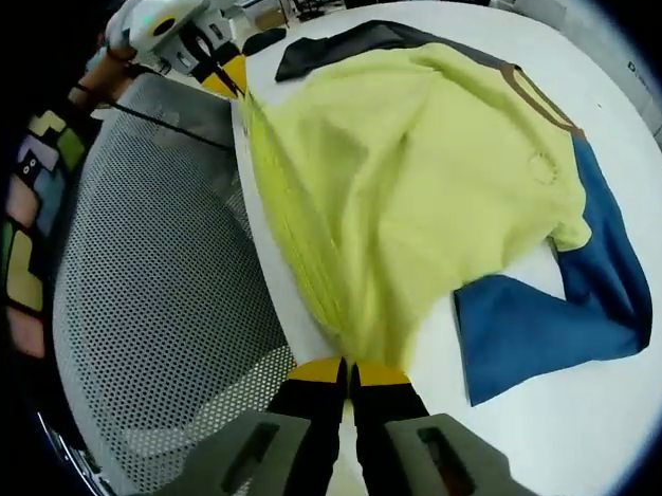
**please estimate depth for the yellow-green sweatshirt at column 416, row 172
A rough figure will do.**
about 15 centimetres

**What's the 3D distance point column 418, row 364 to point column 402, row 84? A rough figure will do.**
about 25 centimetres

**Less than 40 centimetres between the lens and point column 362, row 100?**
yes

